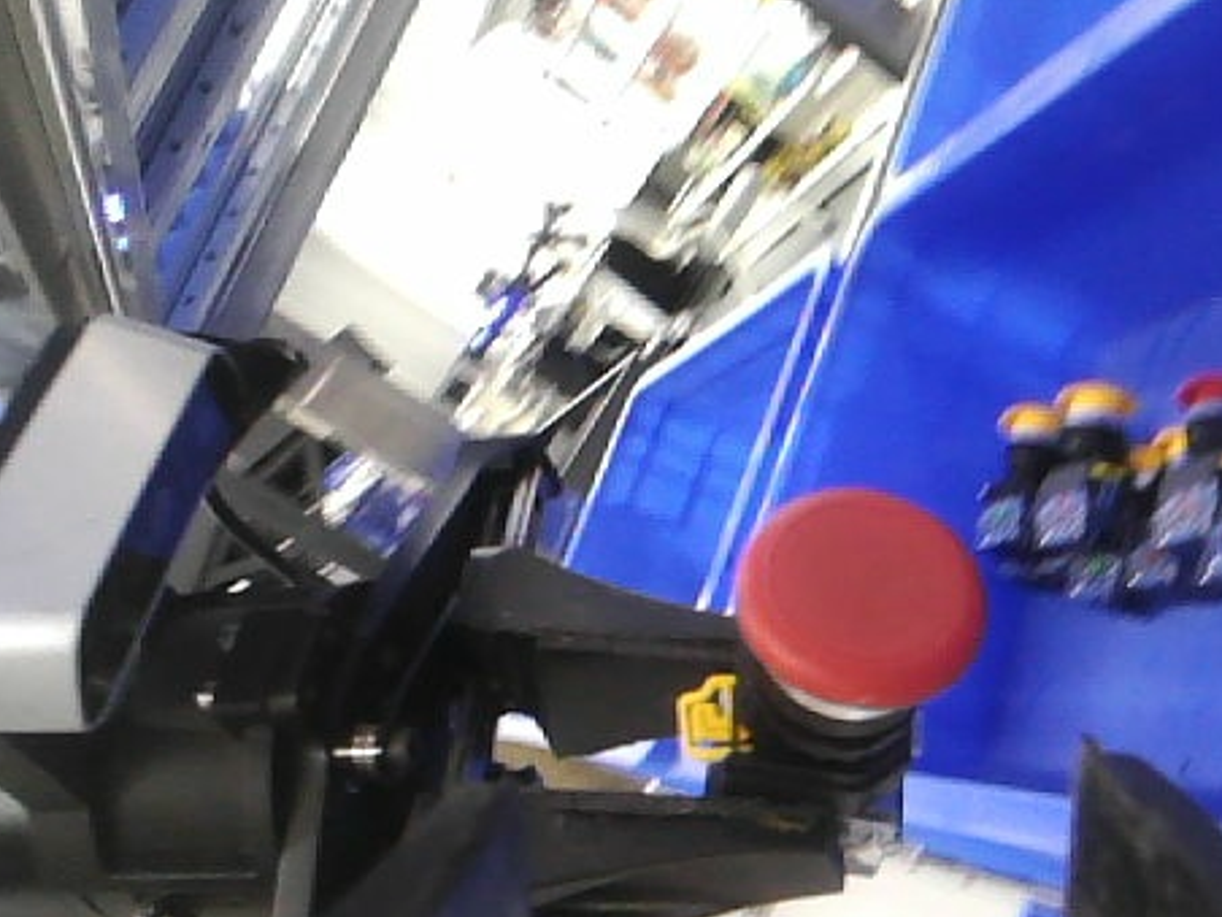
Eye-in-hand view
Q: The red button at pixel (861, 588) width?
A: Just about 36 millimetres.
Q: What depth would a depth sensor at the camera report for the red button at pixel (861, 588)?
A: 196 millimetres.
